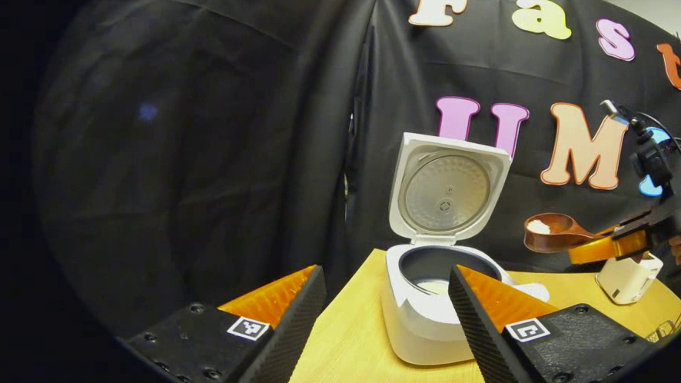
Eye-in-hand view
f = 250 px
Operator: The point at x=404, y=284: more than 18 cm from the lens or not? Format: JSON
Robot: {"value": true}
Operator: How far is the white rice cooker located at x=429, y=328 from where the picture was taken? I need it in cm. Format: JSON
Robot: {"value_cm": 24.7}
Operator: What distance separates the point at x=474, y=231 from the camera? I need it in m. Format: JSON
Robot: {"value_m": 0.476}
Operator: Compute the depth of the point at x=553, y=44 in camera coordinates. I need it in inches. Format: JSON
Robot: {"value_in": 17.3}
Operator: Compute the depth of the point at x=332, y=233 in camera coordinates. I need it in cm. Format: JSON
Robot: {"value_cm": 87.0}
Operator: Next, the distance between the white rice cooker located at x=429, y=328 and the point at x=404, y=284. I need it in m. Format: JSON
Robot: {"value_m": 0.107}
